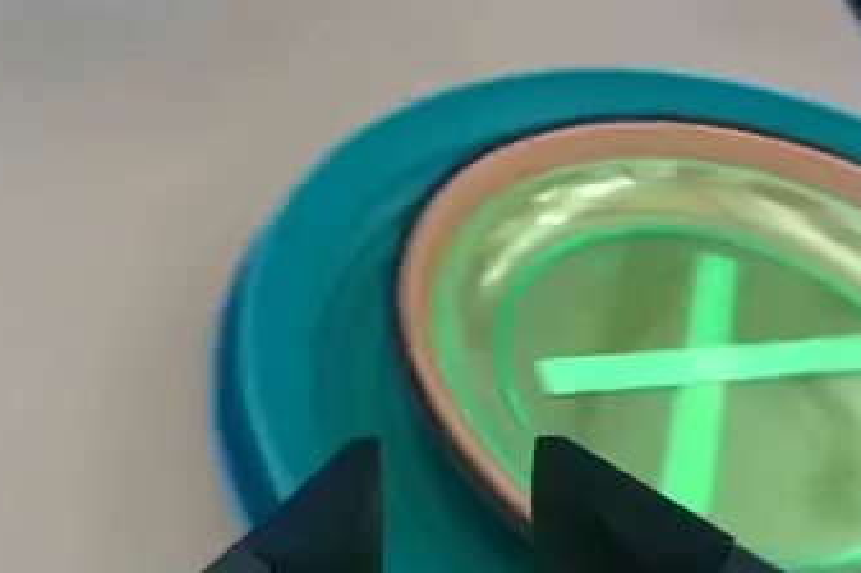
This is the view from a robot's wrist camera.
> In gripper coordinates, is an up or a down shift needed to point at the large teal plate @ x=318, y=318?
down
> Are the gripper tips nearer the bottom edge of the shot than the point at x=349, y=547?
no
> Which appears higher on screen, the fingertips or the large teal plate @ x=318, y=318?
the large teal plate @ x=318, y=318
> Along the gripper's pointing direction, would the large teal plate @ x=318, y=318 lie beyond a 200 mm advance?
no
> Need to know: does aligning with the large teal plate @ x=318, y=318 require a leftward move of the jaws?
yes
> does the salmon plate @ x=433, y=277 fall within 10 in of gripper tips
yes
